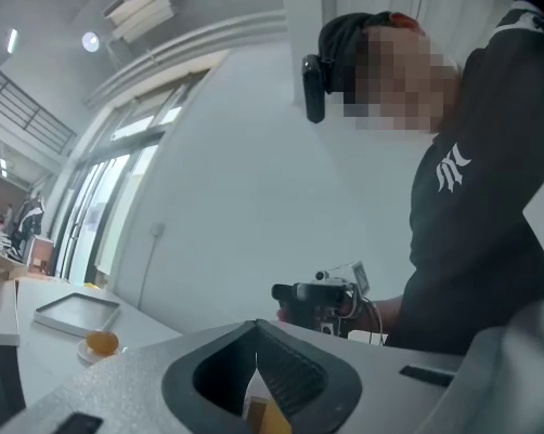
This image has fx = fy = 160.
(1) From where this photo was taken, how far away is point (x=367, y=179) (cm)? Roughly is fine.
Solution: Approx. 95 cm.
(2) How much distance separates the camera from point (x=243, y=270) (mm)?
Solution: Approx. 793 mm.
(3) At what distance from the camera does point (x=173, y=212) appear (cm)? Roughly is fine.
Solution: Approx. 97 cm.
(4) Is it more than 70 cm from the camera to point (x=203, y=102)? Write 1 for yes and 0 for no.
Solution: 1
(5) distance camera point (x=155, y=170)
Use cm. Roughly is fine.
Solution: Approx. 115 cm.
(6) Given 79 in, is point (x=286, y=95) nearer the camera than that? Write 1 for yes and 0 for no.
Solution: 1
